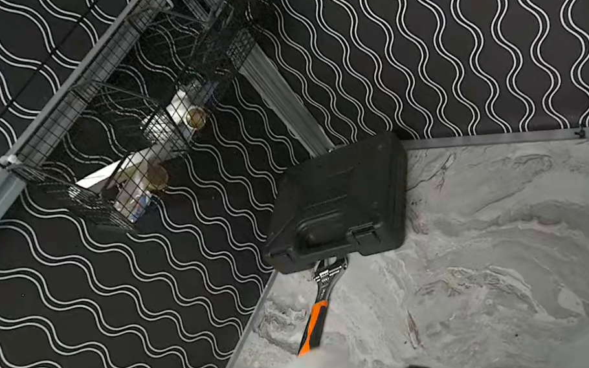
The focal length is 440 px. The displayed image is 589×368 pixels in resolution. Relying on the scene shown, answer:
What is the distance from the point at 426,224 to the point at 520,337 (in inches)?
8.43

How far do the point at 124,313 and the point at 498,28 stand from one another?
0.630m

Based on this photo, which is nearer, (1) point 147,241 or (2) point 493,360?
(2) point 493,360

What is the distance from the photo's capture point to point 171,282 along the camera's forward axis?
0.705m

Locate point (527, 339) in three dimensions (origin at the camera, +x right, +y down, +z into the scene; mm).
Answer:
(260, 162, 439)

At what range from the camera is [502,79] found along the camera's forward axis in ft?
1.944

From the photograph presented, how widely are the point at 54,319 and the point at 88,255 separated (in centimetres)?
8.4

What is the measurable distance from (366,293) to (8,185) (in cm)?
45.7

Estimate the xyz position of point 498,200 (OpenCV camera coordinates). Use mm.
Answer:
(285, 22, 571)

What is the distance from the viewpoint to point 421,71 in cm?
65.9

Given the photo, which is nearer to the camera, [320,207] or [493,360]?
[493,360]

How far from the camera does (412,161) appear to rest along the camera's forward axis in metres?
0.725

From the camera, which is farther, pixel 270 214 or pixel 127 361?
pixel 270 214

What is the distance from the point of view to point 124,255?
65.9 centimetres

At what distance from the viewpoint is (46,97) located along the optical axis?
23.30 inches

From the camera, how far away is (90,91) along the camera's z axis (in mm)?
602

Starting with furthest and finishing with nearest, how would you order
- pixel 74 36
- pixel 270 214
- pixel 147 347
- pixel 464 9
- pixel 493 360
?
pixel 270 214, pixel 147 347, pixel 74 36, pixel 464 9, pixel 493 360

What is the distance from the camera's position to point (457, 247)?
0.565 metres

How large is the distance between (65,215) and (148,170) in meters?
0.169

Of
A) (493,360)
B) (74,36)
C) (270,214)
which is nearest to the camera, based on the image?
(493,360)

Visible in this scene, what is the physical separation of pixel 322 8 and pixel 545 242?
43.9 cm

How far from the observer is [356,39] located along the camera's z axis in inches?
26.84

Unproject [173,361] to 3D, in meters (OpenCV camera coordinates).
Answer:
(-0.189, 0.267, 0.701)
